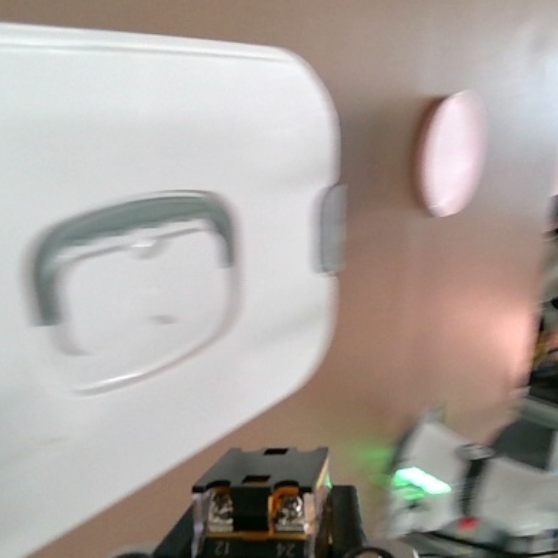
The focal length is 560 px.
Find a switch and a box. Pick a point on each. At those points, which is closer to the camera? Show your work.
Switch: pixel (263, 511), depth ≈ 12.1 cm
Box: pixel (19, 133), depth ≈ 22.5 cm
Comparison: 12.1 < 22.5
Answer: switch
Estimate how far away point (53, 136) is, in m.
0.237
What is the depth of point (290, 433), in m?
0.699
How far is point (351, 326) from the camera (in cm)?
75.6
